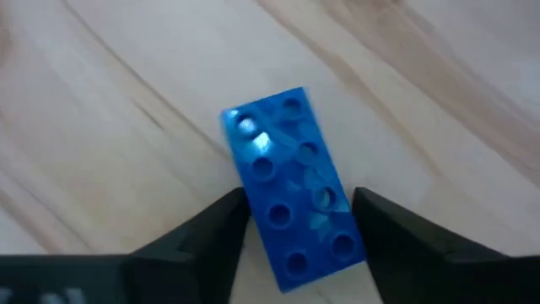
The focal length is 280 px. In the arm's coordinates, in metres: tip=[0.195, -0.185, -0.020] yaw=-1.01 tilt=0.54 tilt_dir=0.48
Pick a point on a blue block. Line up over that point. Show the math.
Blue block: pixel (290, 190)
Going straight down, the gripper lands at: (300, 200)
Gap right in the picture ≈ -0.006 m
Gap up in the picture ≈ 0.004 m
Picture right, in the arm's axes = (cos(yaw), sin(yaw)) = (cos(-1.01), sin(-1.01)) = (0.532, -0.847)
Picture up, in the arm's axes = (-sin(yaw), cos(yaw)) = (0.847, 0.532)
Move = gap right * picture right + gap up * picture up = -0.006 * (0.532, -0.847) + 0.004 * (0.847, 0.532) = (0.000, 0.007) m
New position = tip + move = (0.195, -0.185) + (0.000, 0.007) = (0.195, -0.178) m
Distance to move = sqrt(0.000^2 + 0.007^2) = 0.007 m
Lined up already (within 0.02 m)? 0.007 < 0.02, so yes
